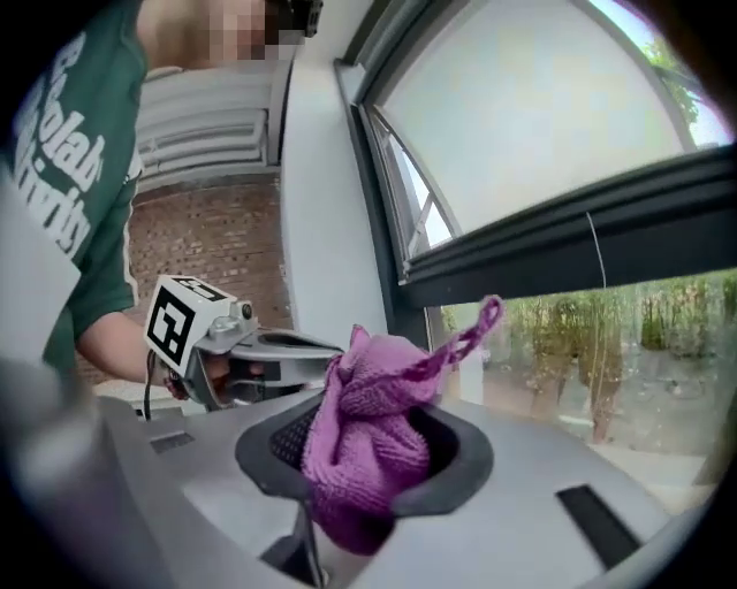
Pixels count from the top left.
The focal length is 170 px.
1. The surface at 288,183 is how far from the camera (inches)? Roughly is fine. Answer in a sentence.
The depth is 16 inches.
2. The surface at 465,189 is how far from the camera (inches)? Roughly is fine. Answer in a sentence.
The depth is 18 inches.
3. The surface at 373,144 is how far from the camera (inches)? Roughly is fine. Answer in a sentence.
The depth is 19 inches.
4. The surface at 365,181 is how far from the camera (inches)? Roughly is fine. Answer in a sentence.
The depth is 20 inches.
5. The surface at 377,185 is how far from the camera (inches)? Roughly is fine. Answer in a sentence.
The depth is 19 inches.
